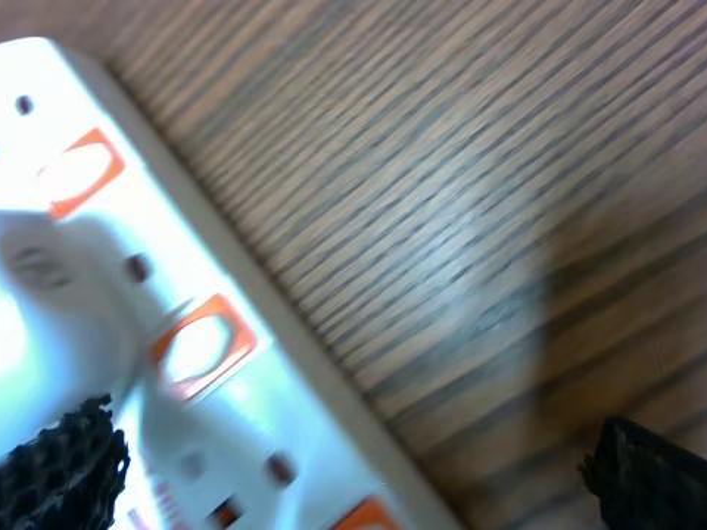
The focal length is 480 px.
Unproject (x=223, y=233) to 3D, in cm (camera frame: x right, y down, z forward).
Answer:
(-3.3, -0.8, 12.3)

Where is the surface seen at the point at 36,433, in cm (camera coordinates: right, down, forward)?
(-6.0, 3.2, 9.1)

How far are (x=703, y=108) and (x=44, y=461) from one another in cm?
13.3

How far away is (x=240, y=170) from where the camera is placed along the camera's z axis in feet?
0.43

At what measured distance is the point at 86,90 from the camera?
0.12m

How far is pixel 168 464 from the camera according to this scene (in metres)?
0.11

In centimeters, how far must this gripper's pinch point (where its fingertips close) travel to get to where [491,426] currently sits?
3.2

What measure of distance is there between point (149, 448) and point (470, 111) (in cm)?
10.5

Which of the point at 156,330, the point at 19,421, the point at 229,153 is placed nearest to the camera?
the point at 19,421

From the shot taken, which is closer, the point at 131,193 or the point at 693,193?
the point at 693,193

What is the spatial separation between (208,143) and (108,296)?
0.05 m

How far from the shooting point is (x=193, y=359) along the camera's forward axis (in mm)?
106

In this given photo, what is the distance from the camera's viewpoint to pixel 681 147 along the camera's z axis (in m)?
0.09

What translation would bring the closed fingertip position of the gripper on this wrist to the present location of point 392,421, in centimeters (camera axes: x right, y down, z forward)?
(0.7, 0.4, 2.1)

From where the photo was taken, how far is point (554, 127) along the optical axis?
10.2 centimetres

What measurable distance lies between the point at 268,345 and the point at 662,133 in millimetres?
93

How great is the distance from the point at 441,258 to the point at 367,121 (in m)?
0.04

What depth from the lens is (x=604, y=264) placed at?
99 mm

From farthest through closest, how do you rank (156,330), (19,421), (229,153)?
(229,153), (156,330), (19,421)

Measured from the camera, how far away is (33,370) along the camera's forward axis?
0.09 m

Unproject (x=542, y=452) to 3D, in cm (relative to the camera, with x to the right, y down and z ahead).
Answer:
(4.2, 4.1, 10.4)

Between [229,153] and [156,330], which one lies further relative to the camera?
[229,153]

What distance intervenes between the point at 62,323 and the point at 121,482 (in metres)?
0.03

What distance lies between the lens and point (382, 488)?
0.323 feet

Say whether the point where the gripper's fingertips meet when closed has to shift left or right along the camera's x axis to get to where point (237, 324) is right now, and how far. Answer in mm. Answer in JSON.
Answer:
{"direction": "left", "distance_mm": 28}

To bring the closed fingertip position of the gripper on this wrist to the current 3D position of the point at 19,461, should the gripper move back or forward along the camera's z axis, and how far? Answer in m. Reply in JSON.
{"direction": "back", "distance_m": 0.023}
